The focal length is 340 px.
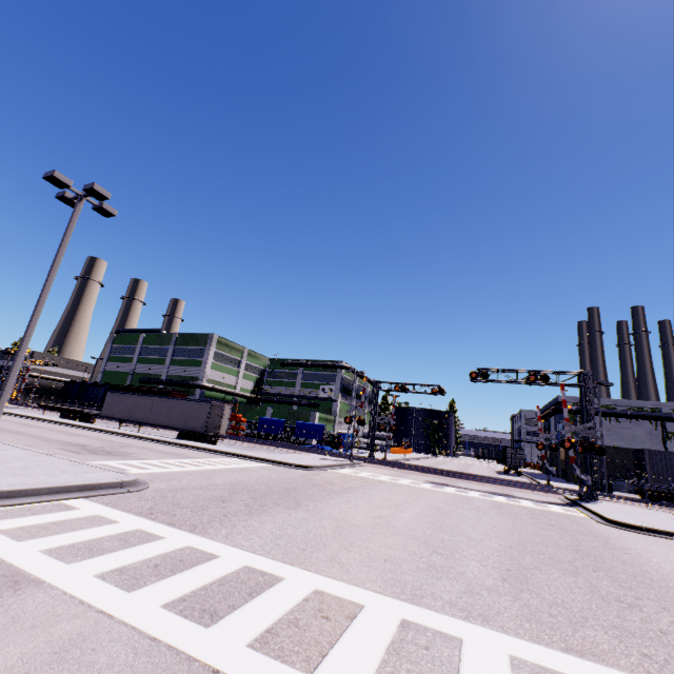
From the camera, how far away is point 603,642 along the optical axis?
4969 mm

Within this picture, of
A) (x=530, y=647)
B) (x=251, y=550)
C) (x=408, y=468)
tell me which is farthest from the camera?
(x=408, y=468)

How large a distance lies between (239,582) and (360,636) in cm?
211

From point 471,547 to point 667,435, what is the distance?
155 ft

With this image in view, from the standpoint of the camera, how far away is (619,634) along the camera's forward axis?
17.4 ft

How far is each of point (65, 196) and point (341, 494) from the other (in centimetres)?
1650

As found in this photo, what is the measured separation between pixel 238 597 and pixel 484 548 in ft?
23.4

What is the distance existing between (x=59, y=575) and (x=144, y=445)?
67.6 feet

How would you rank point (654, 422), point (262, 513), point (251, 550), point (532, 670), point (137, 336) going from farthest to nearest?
point (137, 336)
point (654, 422)
point (262, 513)
point (251, 550)
point (532, 670)

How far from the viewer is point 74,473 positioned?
409 inches

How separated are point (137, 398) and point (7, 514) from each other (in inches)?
1204

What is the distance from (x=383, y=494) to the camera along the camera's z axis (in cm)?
1579

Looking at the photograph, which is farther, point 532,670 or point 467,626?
point 467,626

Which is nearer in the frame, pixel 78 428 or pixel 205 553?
pixel 205 553

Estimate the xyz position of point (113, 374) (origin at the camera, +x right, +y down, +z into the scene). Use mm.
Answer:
(-40093, 6698, 60375)

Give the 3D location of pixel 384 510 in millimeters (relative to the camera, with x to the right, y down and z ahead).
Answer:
(1747, 6317, 12289)

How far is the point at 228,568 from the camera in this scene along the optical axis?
5820 mm

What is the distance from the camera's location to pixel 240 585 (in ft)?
17.3

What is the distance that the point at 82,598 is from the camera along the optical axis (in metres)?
4.37

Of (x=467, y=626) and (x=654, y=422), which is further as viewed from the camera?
(x=654, y=422)

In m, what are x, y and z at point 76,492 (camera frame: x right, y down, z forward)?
(-6.99, 4.17, 9.04)

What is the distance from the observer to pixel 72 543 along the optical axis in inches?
235

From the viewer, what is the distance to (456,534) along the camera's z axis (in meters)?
10.2
